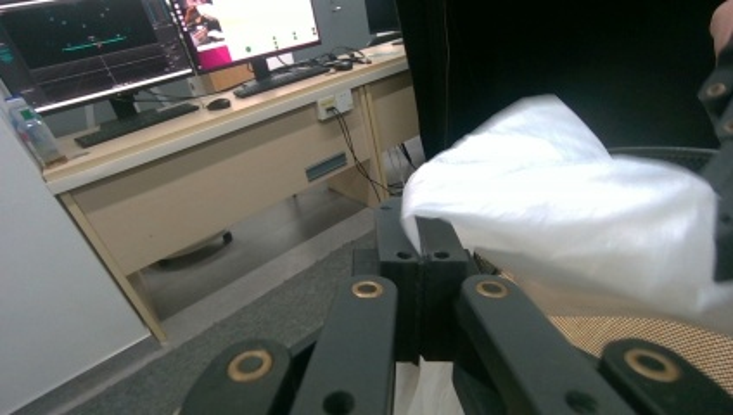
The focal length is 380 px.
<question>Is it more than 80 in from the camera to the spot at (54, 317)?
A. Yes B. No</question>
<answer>B</answer>
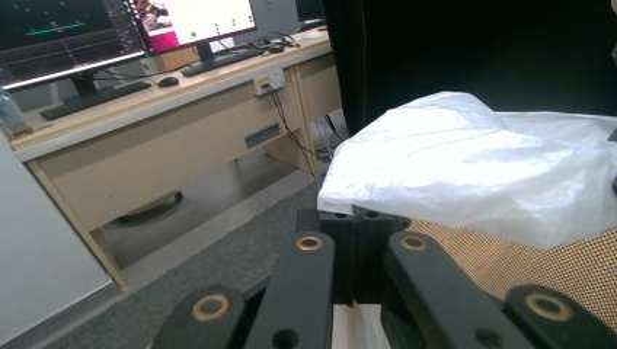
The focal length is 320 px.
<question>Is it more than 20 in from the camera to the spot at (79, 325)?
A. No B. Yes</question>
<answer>B</answer>
